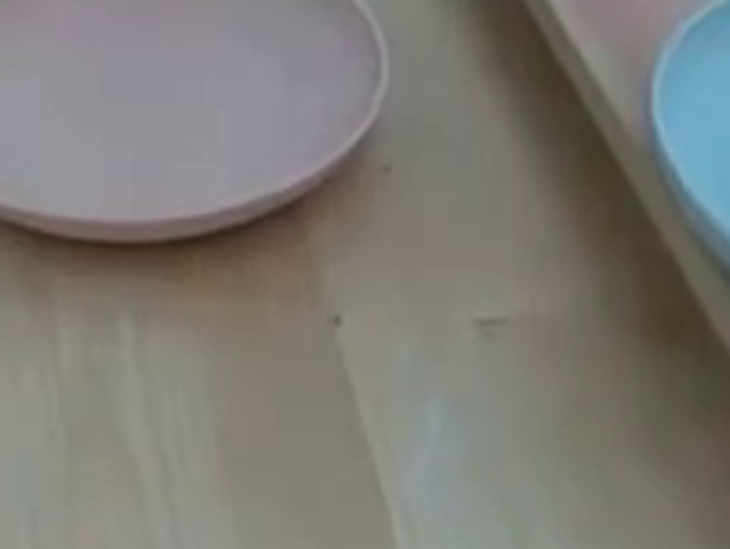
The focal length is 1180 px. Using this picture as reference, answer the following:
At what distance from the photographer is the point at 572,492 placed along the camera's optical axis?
0.364 meters

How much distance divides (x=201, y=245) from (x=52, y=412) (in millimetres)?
91

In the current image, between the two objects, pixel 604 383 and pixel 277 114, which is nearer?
pixel 604 383

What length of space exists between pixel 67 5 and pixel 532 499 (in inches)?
11.55

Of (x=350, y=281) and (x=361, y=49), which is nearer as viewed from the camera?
(x=350, y=281)

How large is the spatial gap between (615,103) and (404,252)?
83mm

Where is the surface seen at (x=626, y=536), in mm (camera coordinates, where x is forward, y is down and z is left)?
(355, 76, -73)

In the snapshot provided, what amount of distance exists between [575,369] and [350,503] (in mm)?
93

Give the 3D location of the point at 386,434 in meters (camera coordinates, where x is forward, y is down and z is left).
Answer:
(0.371, 0.050, -0.006)

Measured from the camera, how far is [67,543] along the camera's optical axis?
1.070ft

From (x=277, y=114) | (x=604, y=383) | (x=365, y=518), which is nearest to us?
(x=365, y=518)

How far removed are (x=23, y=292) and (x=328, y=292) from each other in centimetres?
10.5

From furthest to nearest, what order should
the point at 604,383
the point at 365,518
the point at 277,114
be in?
the point at 277,114 > the point at 604,383 > the point at 365,518

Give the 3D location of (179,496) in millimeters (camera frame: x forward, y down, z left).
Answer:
(344, 66, 55)

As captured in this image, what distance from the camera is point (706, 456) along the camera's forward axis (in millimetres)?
380

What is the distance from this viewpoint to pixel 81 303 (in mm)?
395

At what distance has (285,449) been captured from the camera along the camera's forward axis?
1.188ft

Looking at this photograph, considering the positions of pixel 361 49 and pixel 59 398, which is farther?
pixel 361 49

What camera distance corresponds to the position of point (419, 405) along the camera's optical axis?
381mm

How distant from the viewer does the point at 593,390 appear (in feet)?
1.294

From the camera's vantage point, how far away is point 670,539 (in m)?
0.356

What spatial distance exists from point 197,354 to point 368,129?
0.449ft

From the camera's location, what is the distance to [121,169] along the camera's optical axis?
17.61 inches
